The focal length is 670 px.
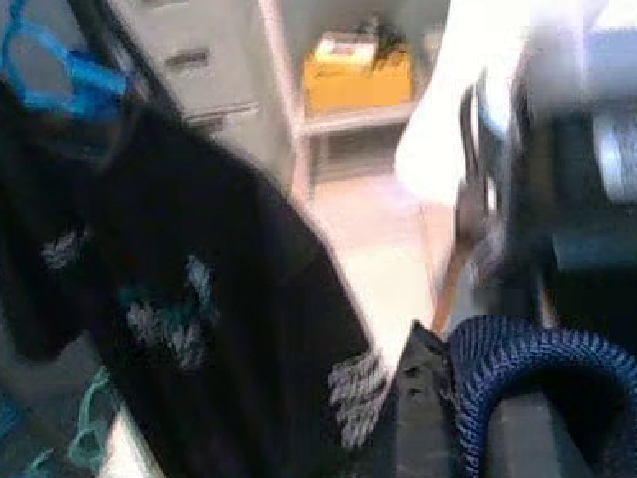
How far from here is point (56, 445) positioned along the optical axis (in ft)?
2.966

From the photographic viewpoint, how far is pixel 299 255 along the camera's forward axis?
1.847 feet

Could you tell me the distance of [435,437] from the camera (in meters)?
0.074

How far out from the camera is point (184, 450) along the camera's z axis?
0.760 metres

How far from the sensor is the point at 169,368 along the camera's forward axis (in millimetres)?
696

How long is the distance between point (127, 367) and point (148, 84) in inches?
11.52

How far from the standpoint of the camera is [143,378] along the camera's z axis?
71.1cm

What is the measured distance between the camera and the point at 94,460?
1.123 metres

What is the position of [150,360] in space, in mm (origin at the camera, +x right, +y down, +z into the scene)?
(-174, 127, 696)

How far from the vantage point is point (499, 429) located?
70mm

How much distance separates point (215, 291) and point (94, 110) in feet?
0.613

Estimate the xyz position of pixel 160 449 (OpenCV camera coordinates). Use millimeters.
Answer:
(-184, 245, 768)

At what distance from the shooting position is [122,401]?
29.32 inches

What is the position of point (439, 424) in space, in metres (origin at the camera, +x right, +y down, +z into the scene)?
(0.014, 0.022, 0.076)

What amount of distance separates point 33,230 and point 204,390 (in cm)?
23.1
